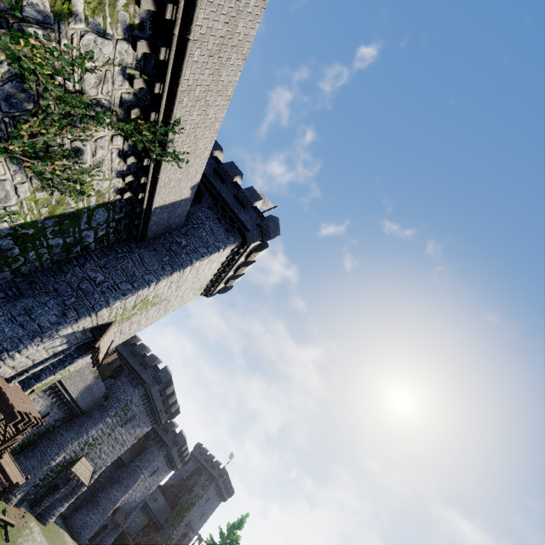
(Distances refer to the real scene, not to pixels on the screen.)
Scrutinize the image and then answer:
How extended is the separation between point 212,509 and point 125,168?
3321 inches

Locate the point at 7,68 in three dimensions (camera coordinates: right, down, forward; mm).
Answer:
(-5898, -4534, 6059)

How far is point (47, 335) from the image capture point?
1166 cm

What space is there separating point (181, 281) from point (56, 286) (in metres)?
6.68

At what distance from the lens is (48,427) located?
27.2 m

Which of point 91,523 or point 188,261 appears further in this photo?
point 91,523

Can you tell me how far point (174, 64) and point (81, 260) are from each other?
1021cm

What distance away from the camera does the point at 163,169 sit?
1148 cm

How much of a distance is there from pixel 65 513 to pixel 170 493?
24846 mm

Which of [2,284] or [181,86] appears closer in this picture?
[181,86]

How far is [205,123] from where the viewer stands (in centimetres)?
1080

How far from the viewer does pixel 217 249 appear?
17844 mm

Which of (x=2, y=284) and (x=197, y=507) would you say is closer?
(x=2, y=284)

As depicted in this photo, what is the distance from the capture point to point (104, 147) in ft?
30.7

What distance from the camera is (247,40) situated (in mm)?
8883

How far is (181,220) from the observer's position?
16.5m

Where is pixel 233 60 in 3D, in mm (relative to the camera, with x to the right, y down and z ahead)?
(-1309, -7147, 9203)

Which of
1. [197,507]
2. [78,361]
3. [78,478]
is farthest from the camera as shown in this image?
[197,507]

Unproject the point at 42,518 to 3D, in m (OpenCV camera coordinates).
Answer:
(-24.69, 26.33, 29.20)

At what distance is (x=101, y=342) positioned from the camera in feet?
49.6

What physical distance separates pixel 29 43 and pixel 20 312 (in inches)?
395

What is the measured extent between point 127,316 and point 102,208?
289 inches

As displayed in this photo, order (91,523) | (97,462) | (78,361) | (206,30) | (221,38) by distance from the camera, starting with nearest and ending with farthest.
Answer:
(206,30) → (221,38) → (78,361) → (97,462) → (91,523)
